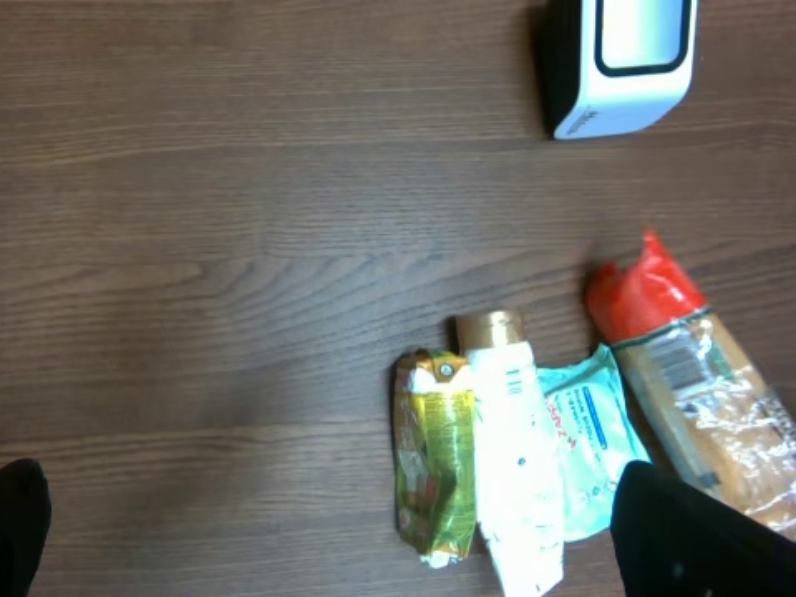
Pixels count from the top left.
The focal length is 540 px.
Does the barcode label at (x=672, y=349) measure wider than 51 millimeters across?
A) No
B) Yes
A
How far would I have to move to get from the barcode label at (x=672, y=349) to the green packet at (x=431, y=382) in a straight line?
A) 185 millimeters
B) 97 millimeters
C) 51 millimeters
A
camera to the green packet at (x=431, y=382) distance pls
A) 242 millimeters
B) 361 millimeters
B
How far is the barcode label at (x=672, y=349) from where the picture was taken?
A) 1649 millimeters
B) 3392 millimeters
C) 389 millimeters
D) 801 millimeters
C
